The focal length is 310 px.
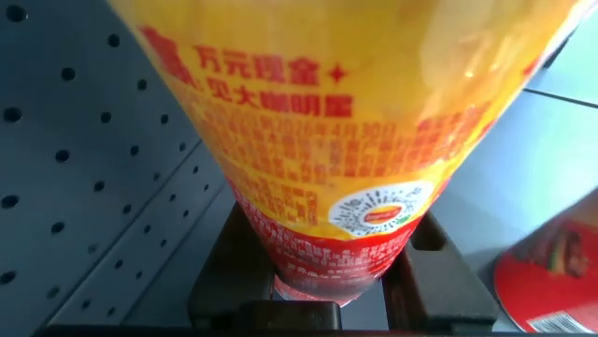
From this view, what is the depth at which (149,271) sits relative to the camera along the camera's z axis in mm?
207

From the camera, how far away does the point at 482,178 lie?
24.9cm

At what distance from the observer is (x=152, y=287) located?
0.691ft

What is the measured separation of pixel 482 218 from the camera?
228 mm

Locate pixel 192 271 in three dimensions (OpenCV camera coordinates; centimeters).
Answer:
(-7.6, 7.1, 21.7)

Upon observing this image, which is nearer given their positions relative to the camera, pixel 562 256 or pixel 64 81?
pixel 64 81

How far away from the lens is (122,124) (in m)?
0.154

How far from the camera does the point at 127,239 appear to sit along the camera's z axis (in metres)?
0.182

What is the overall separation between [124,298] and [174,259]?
38mm

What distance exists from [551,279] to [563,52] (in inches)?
12.32

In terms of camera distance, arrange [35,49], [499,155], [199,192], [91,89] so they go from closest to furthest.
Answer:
[35,49]
[91,89]
[199,192]
[499,155]

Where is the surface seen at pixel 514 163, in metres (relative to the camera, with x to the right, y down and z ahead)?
(0.180, -0.007, 0.255)

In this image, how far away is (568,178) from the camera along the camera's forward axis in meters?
0.243

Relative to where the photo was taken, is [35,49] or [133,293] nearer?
[35,49]

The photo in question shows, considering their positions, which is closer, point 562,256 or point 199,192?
point 562,256

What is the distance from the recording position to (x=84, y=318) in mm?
173

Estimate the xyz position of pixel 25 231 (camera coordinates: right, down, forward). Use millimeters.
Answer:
(-119, 26, 131)

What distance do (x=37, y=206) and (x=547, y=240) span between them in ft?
0.809

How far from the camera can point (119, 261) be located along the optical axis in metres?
0.185

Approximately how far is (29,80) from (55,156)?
34mm

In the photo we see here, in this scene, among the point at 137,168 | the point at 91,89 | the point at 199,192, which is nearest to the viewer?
the point at 91,89

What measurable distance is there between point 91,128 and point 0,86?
1.42 inches
